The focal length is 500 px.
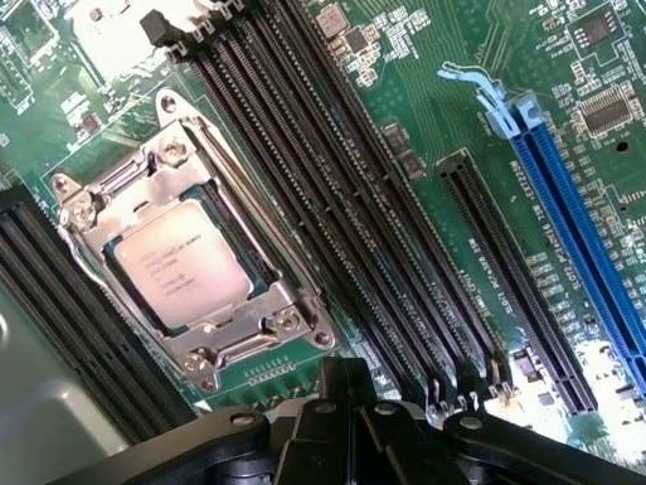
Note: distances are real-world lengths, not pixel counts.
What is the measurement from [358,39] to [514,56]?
4.2cm

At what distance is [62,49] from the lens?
15.8 cm

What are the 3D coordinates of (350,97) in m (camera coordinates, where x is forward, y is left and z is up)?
(0.139, -0.008, 0.041)

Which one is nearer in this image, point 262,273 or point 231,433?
point 231,433

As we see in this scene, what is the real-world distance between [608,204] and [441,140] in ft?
0.163

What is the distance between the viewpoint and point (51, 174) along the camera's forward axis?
0.178 metres

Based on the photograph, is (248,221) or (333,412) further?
(248,221)

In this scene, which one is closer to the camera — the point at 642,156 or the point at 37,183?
the point at 642,156

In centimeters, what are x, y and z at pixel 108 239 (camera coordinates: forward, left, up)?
(17.5, 7.7, 0.1)

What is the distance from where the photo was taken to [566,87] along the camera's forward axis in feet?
0.430

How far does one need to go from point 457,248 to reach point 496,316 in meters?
0.027

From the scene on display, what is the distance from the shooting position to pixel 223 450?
9.4 cm

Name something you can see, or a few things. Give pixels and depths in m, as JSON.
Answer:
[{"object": "green motherboard", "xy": [431, 56], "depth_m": 0.135}]

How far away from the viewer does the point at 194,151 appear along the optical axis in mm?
156

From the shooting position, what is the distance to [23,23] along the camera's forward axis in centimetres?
15.8

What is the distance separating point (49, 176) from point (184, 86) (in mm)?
68

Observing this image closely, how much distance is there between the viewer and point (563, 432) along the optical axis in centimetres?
17.2

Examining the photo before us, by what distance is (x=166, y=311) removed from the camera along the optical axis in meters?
0.180
